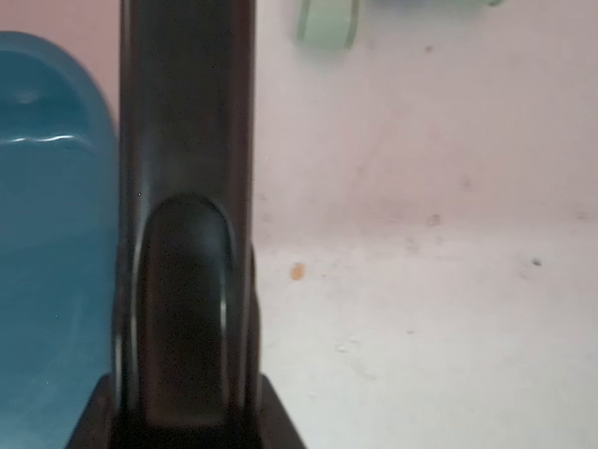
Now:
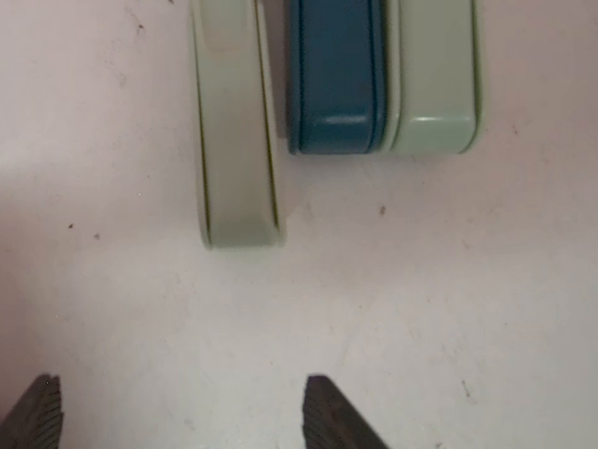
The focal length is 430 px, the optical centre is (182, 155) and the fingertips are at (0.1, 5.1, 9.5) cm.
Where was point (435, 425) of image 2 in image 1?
[437, 203]
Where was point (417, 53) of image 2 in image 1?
out of view
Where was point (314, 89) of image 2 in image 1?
out of view
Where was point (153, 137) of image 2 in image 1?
out of view
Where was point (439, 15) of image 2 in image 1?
out of view
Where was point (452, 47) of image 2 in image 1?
out of view
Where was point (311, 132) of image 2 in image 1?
out of view
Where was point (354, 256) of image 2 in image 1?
[400, 77]
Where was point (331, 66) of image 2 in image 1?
out of view
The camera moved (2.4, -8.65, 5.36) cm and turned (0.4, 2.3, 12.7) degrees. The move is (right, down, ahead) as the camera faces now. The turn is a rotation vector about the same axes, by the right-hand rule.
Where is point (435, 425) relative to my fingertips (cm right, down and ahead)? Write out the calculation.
In image 1: (437, 203)
Lens distortion: small
Corrected for the turn = (437, 203) rotated by (-0.4, -2.3, -12.7) degrees = (419, 151)
Disparity in y = 151 - 425 = -274 px
Pixels from centre = 151 - 155 = -4 px
Depth = (focal length · move down - pixels from centre · move ahead) / disparity = (430 · (-8.65) - (-4) · 5.36) / (-274) = (-3719.5 - (-21.44)) / (-274) = -3698.06 / (-274) = 13.5 cm
Right of the camera ≈ 8.0 cm
Down from the camera ≈ 7.9 cm
From the fingertips = (right, down, depth) - fingertips = (8.0, 7.9, 13.5) - (0.1, 5.1, 9.5) = (7.9, 2.8, 4.0) cm
If I closed now, would that point be between the fingertips? no
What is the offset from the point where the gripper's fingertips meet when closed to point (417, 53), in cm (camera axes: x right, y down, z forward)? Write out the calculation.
In image 1: out of view, so can't triangulate
Estimated depth ≈ 12.8 cm
Right of the camera ≈ 7.0 cm
Down from the camera ≈ -2.8 cm
From the fingertips = (right, down, depth) - fingertips = (7.0, -2.8, 12.8) - (0.1, 5.1, 9.5) = (6.9, -7.9, 3.3) cm
If I closed now, would that point be between the fingertips? no
